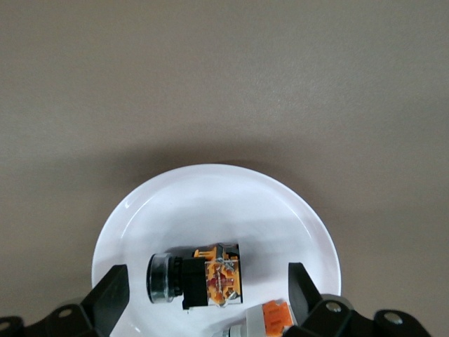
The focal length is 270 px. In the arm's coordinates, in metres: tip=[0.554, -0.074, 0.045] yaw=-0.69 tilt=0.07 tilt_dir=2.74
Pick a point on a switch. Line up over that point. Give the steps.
Switch: at (197, 275)
Where the gripper would land: (215, 237)
Gap right in the image ≈ -0.012 m
Gap up in the image ≈ -0.017 m
Image right, in the arm's axes = (cos(yaw), sin(yaw)) = (cos(-0.69), sin(-0.69)) = (0.771, -0.637)
Image up, in the arm's axes = (-sin(yaw), cos(yaw)) = (0.637, 0.771)
Move = gap right · image right + gap up · image up = -0.012 · (0.771, -0.637) + (-0.017) · (0.637, 0.771) = (-0.020, -0.005) m
Goal = tip + move = (0.554, -0.074) + (-0.020, -0.005) = (0.534, -0.079) m
Distance to move = √((-0.020)² + (-0.005)²) = 0.021 m
Lined up to begin with (within 0.02 m)? 0.021 ≥ 0.02, so no
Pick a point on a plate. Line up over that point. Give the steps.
Plate: at (210, 203)
Where the gripper would land: (215, 237)
Gap right in the image ≈ -0.003 m
Gap up in the image ≈ 0.029 m
Image right, in the arm's axes = (cos(yaw), sin(yaw)) = (cos(-0.69), sin(-0.69)) = (0.771, -0.637)
Image up, in the arm's axes = (-sin(yaw), cos(yaw)) = (0.637, 0.771)
Move = gap right · image right + gap up · image up = -0.003 · (0.771, -0.637) + 0.029 · (0.637, 0.771) = (0.016, 0.024) m
Goal = tip + move = (0.554, -0.074) + (0.016, 0.024) = (0.570, -0.050) m
Distance to move = √(0.016² + 0.024²) = 0.029 m
Lined up to begin with (within 0.02 m)? 0.029 ≥ 0.02, so no
